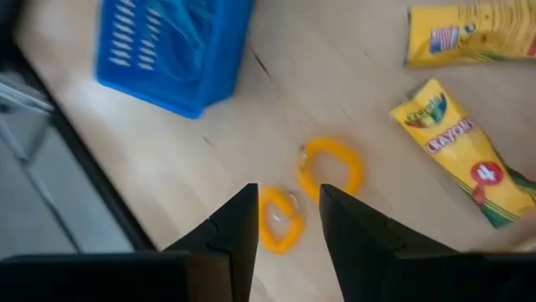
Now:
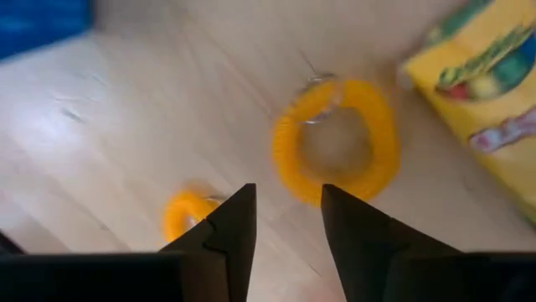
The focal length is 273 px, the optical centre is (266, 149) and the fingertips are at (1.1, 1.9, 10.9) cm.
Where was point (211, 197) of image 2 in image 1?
[290, 193]
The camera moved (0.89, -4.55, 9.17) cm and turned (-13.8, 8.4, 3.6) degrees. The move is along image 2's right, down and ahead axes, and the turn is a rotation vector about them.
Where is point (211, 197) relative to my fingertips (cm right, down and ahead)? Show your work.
Match in image 1: (290, 193)
Lens distortion: small
Without the rotation = (290, 193) rotated by (13.8, -8.4, -3.6) degrees = (250, 126)
Parallax in y = 126 - 197 = -71 px
Pixels from centre = 126 - 149 = -23 px
Depth = (focal length * move down - pixels from centre * move ahead) / parallax = (273 * (-4.55) - (-23) * 9.17) / (-71) = (-1242.15 - (-210.91)) / (-71) = -1031.24 / (-71) = 14.5 cm
Right of the camera = (x - centre x) * depth / focal length = (211 - 266) * 14.5 / 273 = -2.9 cm
Down from the camera = (y - centre y) * depth / focal length = (197 - 149) * 14.5 / 273 = 2.5 cm
Offset = (right, down, depth) - fingertips = (-2.9, 2.5, 14.5) - (1.1, 1.9, 10.9) = (-4.0, 0.6, 3.6) cm
Is that point where the fingertips would close? no
